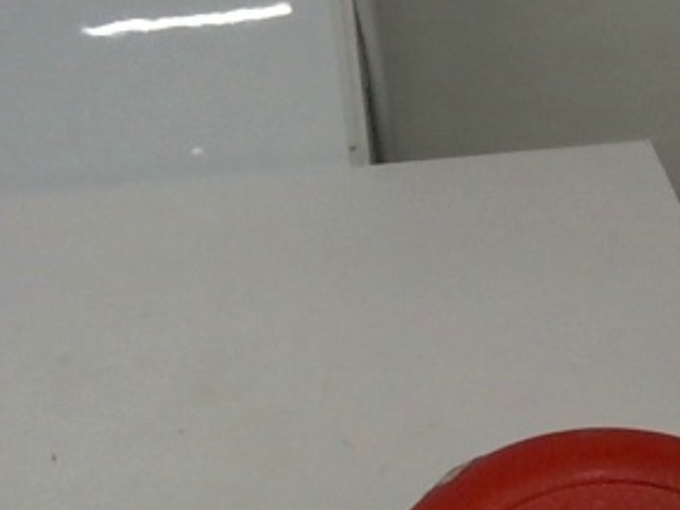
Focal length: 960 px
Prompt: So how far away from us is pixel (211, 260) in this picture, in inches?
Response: 29.8 inches

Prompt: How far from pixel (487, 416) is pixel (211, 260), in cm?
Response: 28.6 centimeters

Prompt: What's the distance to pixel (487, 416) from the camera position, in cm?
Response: 55.6 centimeters

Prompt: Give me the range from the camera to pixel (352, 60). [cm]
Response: 85.7 centimeters

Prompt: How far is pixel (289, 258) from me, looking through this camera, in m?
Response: 0.742 meters

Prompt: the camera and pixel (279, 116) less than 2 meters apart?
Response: Yep

